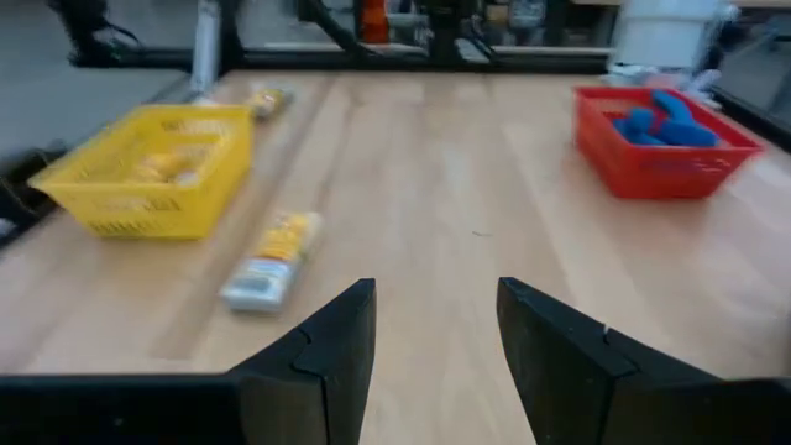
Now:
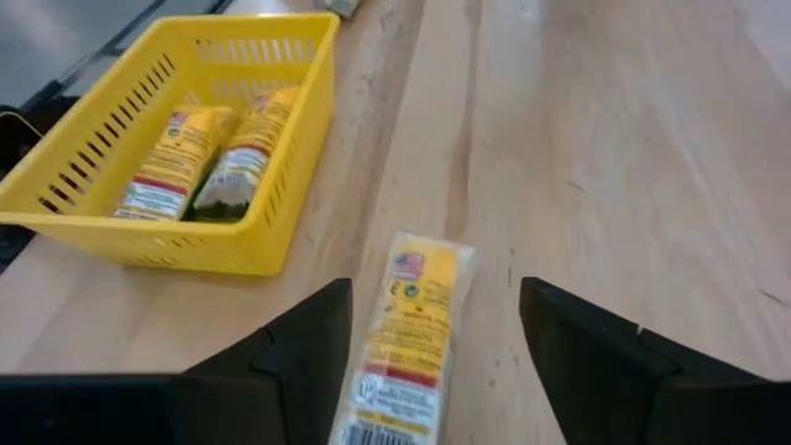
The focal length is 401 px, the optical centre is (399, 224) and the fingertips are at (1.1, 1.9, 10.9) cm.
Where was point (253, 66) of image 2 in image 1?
[197, 135]
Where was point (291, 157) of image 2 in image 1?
[218, 170]
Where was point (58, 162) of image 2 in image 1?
[85, 164]
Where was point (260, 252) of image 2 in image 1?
[195, 215]
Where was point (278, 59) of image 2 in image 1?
[213, 132]
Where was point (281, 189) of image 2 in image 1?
[212, 185]
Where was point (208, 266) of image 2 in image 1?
[159, 229]
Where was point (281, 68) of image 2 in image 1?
[214, 137]
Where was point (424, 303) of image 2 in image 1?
[287, 231]
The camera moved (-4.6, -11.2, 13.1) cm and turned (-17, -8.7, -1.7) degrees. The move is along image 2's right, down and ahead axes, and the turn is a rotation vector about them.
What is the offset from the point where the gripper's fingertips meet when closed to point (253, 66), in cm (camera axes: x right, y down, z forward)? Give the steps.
In image 1: (197, 135)
Lens distortion: small
With the camera's turn undone = (197, 135) rotated by (17, 8.7, 1.7) degrees = (255, 2)
Shift in y = 2 - 66 = -64 px
Pixels from centre = 2 - 224 = -222 px
Depth = (focal length × move down - pixels from centre × move ahead) / shift = (401 × (-11.2) - (-222) × 13.1) / (-64) = (-4491.2 - (-2908.2)) / (-64) = -1583 / (-64) = 24.7 cm
Right of the camera = (x - centre x) × depth / focal length = (253 - 399) × 24.7 / 401 = -9.0 cm
Down from the camera = (y - centre y) × depth / focal length = (66 - 224) × 24.7 / 401 = -9.7 cm
Offset = (right, down, depth) - fingertips = (-9.0, -9.7, 24.7) - (1.1, 1.9, 10.9) = (-10.1, -11.6, 13.8) cm
Is that point where the fingertips would close? no
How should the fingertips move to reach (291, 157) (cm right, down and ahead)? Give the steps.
In image 1: (218, 170)
Lens distortion: small
With the camera's turn undone = (218, 170) rotated by (17, 8.7, 1.7) degrees = (278, 42)
Shift in y = 42 - 157 = -115 px
Pixels from centre = 42 - 224 = -182 px
Depth = (focal length × move down - pixels from centre × move ahead) / shift = (401 × (-11.2) - (-182) × 13.1) / (-115) = (-4491.2 - (-2384.2)) / (-115) = -2107 / (-115) = 18.3 cm
Right of the camera = (x - centre x) × depth / focal length = (291 - 399) × 18.3 / 401 = -4.9 cm
Down from the camera = (y - centre y) × depth / focal length = (157 - 224) × 18.3 / 401 = -3.1 cm
Offset = (right, down, depth) - fingertips = (-4.9, -3.1, 18.3) - (1.1, 1.9, 10.9) = (-6.0, -5.0, 7.4) cm
Is that point where the fingertips would close? no
